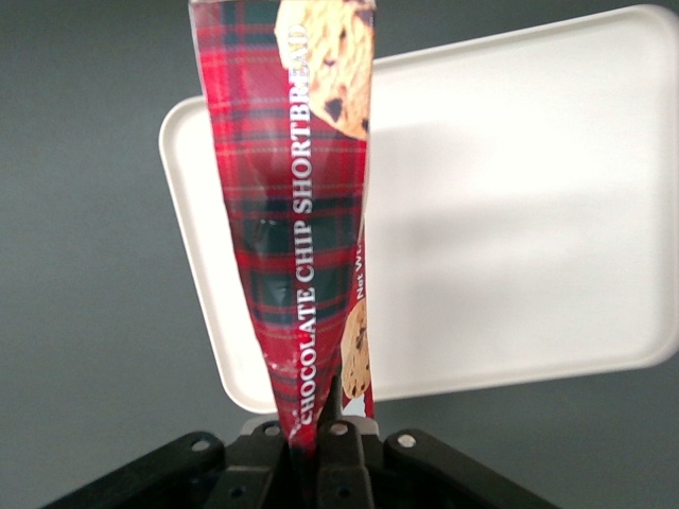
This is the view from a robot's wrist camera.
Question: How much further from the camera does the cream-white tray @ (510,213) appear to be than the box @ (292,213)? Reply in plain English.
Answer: Roughly 26.1 cm.

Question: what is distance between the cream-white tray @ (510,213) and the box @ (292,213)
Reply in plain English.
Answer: That's roughly 30.4 cm.

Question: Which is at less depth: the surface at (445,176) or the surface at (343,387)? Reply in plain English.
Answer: The surface at (343,387), by the look of it.

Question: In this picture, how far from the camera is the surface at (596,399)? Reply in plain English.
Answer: Somewhere near 38.0 cm.

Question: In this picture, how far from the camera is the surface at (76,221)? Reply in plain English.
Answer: Somewhere near 38.1 cm.

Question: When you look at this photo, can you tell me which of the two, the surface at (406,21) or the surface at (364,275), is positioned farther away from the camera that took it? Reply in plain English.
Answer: The surface at (406,21) is farther.

